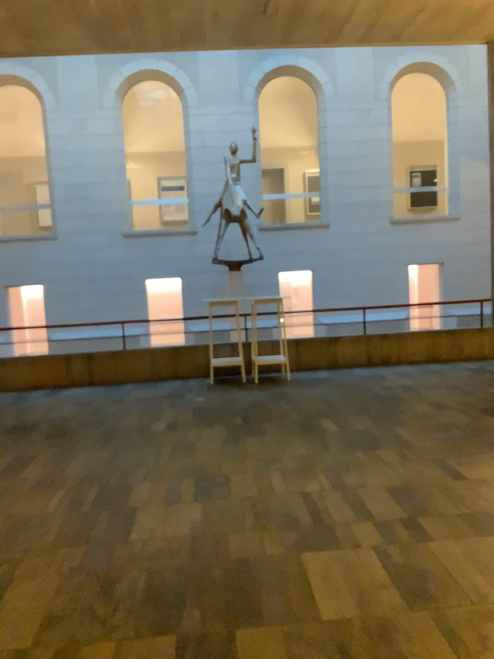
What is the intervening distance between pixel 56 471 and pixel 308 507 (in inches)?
83.1

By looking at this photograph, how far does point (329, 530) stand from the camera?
3246mm

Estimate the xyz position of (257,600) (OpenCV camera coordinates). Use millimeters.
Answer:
(54, 1311, 2605)

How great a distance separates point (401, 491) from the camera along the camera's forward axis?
12.3 ft

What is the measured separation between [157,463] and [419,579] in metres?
2.38

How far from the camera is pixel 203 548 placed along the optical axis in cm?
309

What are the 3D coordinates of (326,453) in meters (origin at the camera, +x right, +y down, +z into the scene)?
(0.67, 1.08, 4.55)

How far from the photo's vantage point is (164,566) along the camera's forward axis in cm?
292

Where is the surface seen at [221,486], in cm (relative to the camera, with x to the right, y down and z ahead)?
(-18, 118, 396)

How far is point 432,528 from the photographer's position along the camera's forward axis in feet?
10.6

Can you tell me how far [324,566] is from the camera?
2854 millimetres

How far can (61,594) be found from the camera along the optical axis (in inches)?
107

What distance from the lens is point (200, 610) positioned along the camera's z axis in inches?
100

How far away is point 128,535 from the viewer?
3.29m
